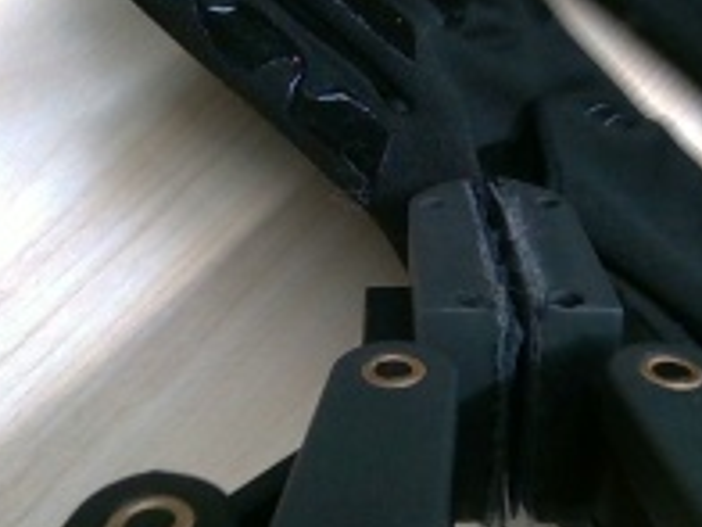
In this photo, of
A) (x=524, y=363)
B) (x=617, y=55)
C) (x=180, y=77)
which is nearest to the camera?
(x=524, y=363)

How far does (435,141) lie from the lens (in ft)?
0.408

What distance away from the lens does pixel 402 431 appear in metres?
0.065

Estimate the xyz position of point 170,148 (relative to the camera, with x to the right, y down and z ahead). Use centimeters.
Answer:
(-3.3, -2.1, 14.3)

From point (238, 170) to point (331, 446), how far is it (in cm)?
9.0

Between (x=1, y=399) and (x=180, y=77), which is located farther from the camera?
(x=180, y=77)

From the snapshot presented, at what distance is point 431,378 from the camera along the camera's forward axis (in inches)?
2.79

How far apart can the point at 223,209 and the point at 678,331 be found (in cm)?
9.2

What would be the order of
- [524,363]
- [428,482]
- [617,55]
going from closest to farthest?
[428,482] < [524,363] < [617,55]

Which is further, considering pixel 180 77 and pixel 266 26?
pixel 180 77

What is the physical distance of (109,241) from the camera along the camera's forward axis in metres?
0.135

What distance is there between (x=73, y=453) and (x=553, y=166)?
9.9 centimetres

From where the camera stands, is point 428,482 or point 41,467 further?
point 41,467

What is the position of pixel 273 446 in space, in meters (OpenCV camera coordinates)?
(-0.012, 0.030, 0.132)

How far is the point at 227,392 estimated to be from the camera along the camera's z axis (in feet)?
0.435

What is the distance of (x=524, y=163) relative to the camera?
15.8 cm

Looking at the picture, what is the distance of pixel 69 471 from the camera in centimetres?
12.3

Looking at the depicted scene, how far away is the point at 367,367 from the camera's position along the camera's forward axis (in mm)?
73

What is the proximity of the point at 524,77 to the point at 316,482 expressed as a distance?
0.125 meters

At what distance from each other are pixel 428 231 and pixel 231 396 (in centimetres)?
5.4

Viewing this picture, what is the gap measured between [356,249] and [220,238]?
0.025m

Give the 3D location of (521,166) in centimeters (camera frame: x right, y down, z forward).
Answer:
(3.5, -2.0, 15.7)

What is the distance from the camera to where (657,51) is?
18.6cm
